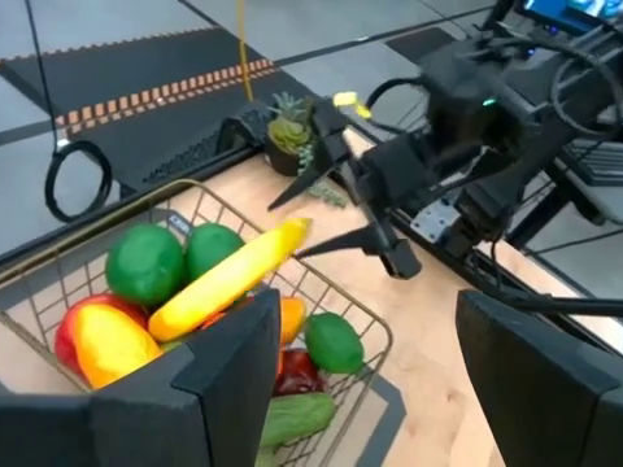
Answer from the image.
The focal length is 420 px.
camera depth of the spot at pixel x=379, y=273: 25.2 in
est. distance the spot at pixel x=29, y=36 to the spot at pixel x=216, y=347: 102.8 in
distance camera to the spot at pixel x=303, y=116: 27.8 in
